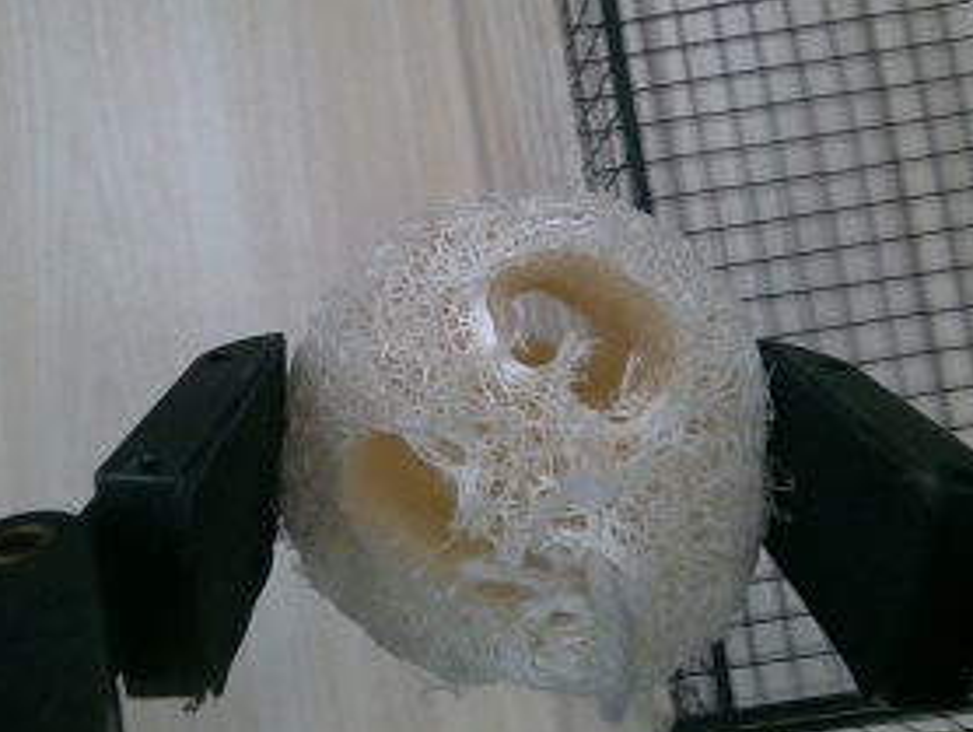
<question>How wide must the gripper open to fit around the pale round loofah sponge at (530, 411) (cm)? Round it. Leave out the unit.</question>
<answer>6</answer>
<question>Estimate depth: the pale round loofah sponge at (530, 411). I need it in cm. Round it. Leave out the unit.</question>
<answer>8</answer>
